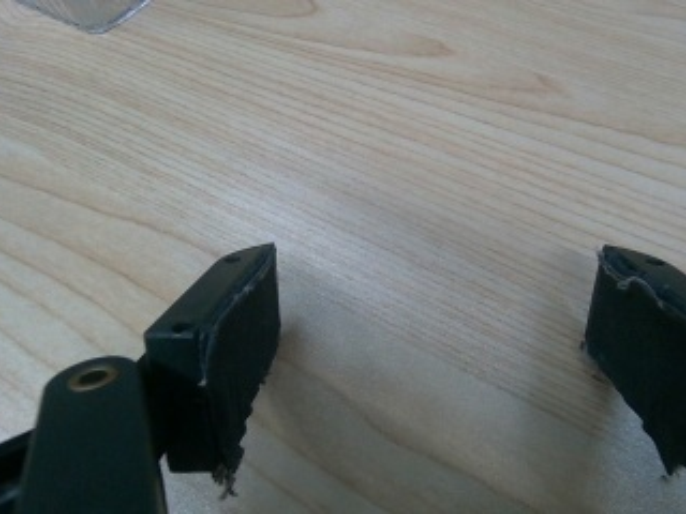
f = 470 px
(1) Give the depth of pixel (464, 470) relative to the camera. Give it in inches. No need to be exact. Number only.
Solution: 4
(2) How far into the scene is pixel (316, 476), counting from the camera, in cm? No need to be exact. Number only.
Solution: 9
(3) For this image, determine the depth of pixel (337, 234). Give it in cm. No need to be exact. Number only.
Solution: 12
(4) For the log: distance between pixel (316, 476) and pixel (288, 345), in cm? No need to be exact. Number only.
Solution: 3
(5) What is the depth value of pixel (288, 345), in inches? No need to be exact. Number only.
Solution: 4
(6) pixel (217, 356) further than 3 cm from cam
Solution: Yes
